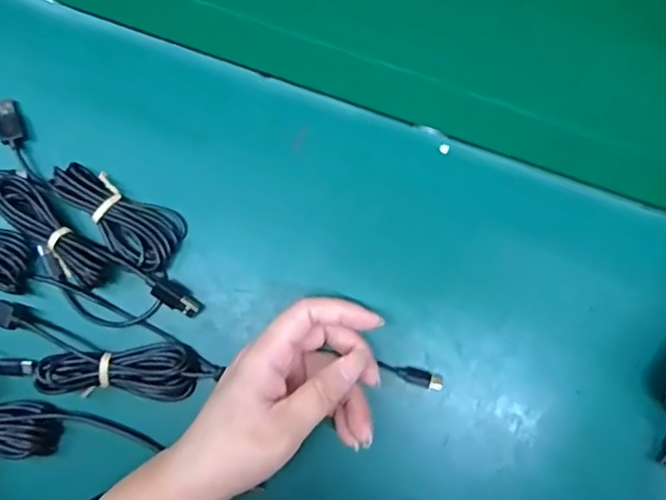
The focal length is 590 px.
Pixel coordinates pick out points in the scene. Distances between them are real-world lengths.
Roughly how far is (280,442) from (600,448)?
0.653ft

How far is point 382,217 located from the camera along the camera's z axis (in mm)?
387

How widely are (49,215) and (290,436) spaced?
0.673 ft

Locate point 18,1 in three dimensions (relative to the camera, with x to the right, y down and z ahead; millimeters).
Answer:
(-214, -170, 398)

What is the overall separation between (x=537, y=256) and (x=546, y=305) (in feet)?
0.10

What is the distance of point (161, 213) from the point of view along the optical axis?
1.241 feet

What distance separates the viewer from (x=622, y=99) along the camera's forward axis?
0.44 metres

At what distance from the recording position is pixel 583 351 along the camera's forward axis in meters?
0.36

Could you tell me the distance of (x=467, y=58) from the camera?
461 millimetres

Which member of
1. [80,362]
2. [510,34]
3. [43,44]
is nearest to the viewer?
[80,362]

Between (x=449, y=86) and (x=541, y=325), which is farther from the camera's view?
(x=449, y=86)

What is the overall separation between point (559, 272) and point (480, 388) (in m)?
0.09

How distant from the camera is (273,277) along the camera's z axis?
0.38m

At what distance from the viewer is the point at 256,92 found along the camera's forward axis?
39.8 cm

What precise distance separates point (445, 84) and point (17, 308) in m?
0.35

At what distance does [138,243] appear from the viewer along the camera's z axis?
371 millimetres

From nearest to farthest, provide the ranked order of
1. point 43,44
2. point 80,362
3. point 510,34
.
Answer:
point 80,362 < point 43,44 < point 510,34

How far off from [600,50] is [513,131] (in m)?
0.09

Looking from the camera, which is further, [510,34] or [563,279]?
[510,34]

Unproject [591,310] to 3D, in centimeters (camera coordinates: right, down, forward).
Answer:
(16.0, 3.7, 36.3)

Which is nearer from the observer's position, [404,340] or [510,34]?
[404,340]

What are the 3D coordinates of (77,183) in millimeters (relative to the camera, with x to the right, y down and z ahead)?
(-162, -43, 374)

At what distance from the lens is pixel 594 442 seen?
359 mm
